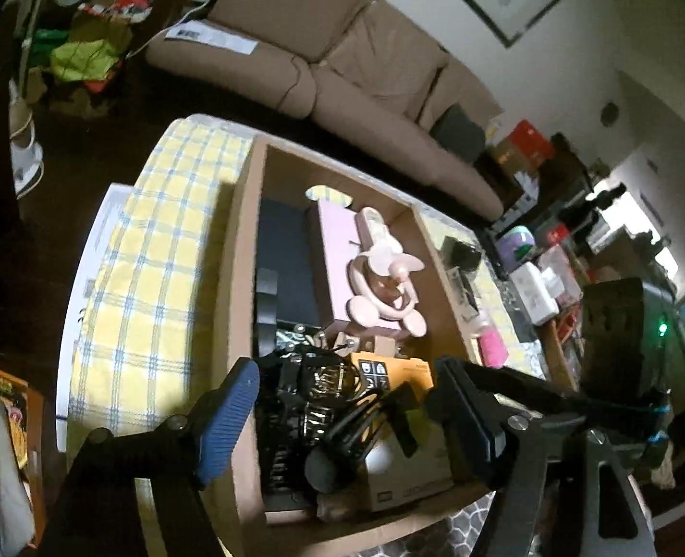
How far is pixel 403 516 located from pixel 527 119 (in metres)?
2.723

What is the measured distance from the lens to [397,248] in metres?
0.372

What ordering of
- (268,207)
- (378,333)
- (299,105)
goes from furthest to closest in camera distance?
(299,105) → (268,207) → (378,333)

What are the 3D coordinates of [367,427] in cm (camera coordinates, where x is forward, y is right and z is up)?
(20.4, 1.9, -11.3)

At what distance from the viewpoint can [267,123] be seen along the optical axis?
863 millimetres

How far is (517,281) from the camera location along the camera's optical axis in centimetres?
73.6

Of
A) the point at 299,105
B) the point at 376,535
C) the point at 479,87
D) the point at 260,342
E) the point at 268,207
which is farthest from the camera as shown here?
the point at 479,87

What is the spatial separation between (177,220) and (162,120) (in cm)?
79.1

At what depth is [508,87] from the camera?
160.3cm

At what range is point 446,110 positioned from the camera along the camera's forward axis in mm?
1400

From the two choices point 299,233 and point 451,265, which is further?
point 451,265

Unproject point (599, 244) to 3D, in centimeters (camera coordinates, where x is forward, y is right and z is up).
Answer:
(255.5, 308.4, 43.8)

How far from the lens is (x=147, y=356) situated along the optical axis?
186mm

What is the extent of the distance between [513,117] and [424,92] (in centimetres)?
106.6

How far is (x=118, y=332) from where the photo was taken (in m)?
0.181

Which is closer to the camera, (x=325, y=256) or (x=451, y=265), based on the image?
(x=325, y=256)

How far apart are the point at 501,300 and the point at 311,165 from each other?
578 mm

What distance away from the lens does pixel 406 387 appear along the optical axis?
26.2 cm

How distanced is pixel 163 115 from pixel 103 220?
650mm

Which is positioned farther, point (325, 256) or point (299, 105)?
point (299, 105)

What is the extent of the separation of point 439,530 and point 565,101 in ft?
9.807

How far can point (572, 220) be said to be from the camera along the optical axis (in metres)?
2.490

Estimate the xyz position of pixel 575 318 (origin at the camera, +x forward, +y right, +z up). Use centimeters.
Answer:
(62.7, 64.4, -10.6)
